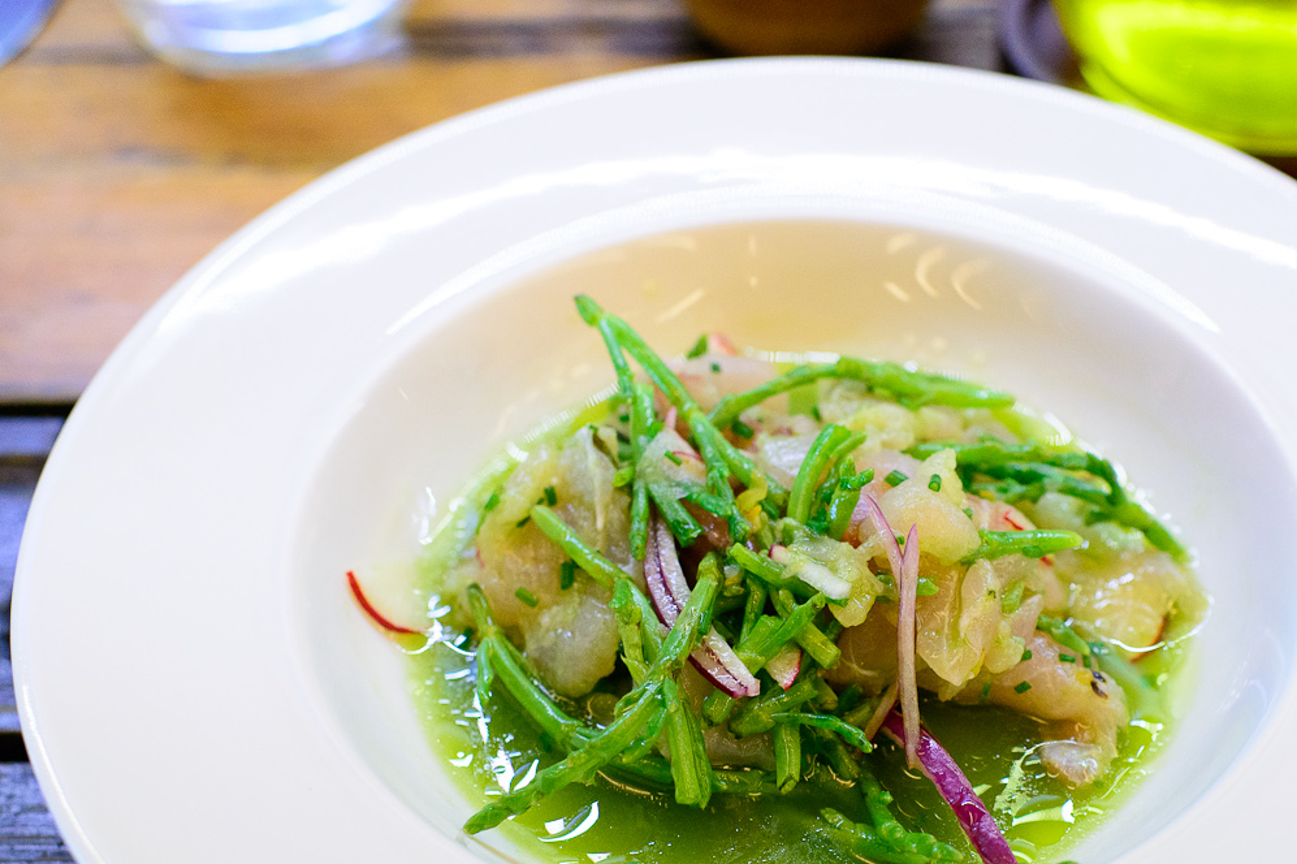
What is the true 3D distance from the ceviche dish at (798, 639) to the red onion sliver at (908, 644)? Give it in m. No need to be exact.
Approx. 0.02 m.
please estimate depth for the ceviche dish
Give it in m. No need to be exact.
Approx. 0.32 m.
